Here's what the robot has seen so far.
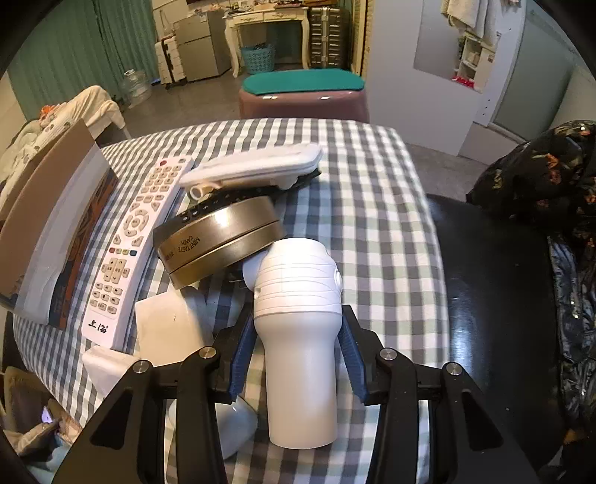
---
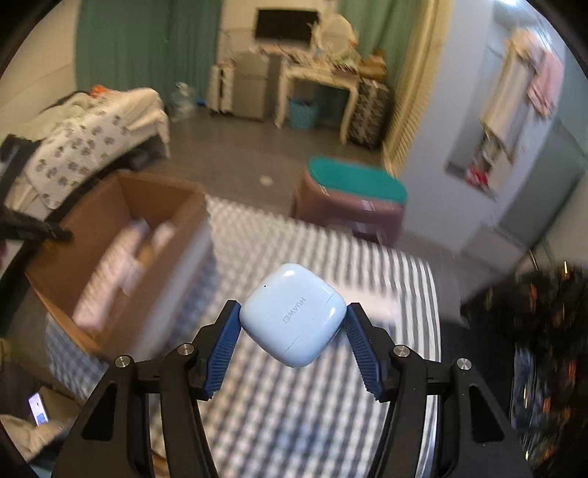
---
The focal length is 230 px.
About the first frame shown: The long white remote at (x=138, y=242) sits 16.3 centimeters from the camera.
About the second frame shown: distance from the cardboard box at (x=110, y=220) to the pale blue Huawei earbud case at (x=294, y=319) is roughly 35.9 centimeters
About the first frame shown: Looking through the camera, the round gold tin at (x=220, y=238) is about 10.2 centimeters away.
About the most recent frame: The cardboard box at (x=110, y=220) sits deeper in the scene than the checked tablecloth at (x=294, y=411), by 8.1 centimeters.
